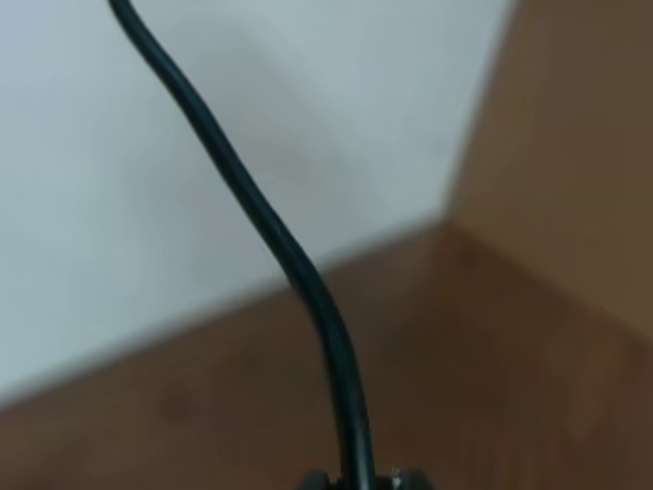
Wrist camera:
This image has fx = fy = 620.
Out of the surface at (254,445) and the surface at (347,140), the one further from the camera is the surface at (347,140).
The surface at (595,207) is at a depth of 78.2 cm.
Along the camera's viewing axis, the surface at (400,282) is 76.5 cm out.
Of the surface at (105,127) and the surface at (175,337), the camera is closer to the surface at (105,127).
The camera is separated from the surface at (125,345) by 56.5 cm.
